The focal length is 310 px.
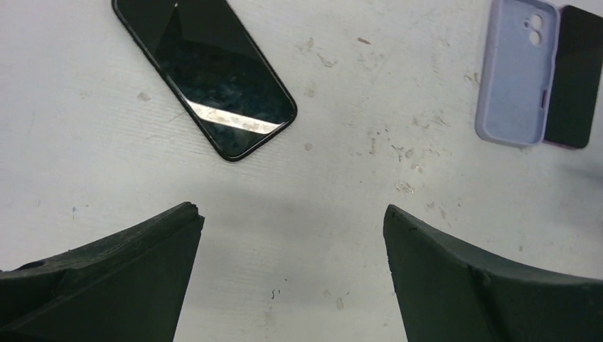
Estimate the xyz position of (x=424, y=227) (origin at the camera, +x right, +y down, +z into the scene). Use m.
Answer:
(0.044, 0.019, 0.109)

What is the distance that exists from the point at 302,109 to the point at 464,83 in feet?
0.56

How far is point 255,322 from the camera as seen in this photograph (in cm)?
26.2

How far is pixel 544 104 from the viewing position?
0.32m

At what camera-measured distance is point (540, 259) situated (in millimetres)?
335

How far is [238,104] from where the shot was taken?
0.24 m

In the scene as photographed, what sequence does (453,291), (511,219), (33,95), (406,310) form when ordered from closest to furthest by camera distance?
1. (453,291)
2. (406,310)
3. (33,95)
4. (511,219)

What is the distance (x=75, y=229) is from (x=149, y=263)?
175 mm

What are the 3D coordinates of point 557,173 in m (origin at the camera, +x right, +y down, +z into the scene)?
(0.287, -0.001, 0.338)

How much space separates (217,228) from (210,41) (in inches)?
5.83

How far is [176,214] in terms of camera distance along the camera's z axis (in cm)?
12.5

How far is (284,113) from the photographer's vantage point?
0.834 ft

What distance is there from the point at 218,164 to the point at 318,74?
116 mm

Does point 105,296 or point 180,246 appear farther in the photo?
point 180,246

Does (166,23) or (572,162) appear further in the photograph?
(572,162)

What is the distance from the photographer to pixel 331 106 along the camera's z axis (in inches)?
10.80

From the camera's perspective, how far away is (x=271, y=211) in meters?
0.26

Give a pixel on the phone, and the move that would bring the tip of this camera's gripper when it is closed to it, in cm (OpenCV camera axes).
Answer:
(574, 75), offset (30.6, -12.6, 18.3)

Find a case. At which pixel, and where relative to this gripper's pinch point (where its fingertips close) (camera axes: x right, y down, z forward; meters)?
[515, 82], offset (0.231, -0.113, 0.169)
